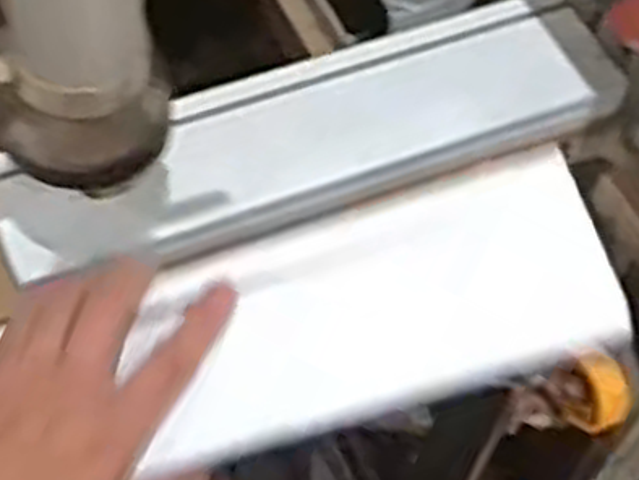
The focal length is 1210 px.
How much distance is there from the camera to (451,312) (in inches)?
19.61

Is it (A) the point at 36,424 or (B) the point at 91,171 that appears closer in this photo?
(A) the point at 36,424

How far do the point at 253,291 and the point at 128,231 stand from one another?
0.11 metres

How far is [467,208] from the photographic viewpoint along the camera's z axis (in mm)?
515

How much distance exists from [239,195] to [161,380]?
0.499 feet

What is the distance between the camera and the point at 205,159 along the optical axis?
0.62 metres

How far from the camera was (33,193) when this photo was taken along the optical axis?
593 millimetres

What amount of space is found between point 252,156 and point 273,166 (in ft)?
0.04

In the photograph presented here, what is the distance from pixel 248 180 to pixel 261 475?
67.3cm

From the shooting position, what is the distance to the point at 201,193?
60.6 cm

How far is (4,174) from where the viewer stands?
59.2cm

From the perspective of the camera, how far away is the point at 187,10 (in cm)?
106.0

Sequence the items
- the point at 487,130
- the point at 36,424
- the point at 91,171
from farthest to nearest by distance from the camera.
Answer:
1. the point at 487,130
2. the point at 91,171
3. the point at 36,424

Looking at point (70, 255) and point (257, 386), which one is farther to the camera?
point (70, 255)

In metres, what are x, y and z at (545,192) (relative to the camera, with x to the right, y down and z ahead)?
(0.094, -0.020, 0.509)

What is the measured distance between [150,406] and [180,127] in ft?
0.63

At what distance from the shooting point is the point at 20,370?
47.6cm

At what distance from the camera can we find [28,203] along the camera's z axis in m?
0.59

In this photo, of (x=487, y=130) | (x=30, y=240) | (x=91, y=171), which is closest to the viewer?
(x=91, y=171)

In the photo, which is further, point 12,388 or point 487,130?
point 487,130

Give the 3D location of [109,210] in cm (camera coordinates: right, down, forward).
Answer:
(-10.4, -1.5, 59.4)

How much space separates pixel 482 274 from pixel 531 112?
17.5 cm

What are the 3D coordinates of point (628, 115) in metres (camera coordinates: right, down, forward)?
(0.176, -0.071, 0.701)
